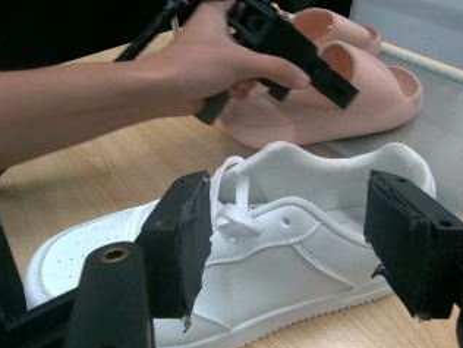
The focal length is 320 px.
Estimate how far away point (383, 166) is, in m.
0.221
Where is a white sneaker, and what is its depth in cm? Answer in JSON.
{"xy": [293, 262], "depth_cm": 17.8}
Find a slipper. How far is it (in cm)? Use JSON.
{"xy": [359, 34], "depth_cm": 43.9}
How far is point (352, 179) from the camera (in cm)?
23.7
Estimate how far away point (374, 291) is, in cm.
22.2
